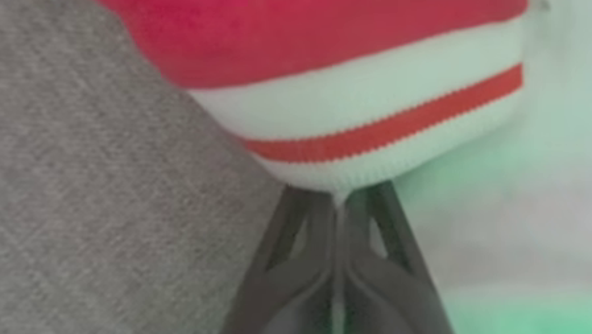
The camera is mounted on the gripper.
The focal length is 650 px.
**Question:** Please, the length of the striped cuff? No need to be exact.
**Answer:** ~4 centimeters

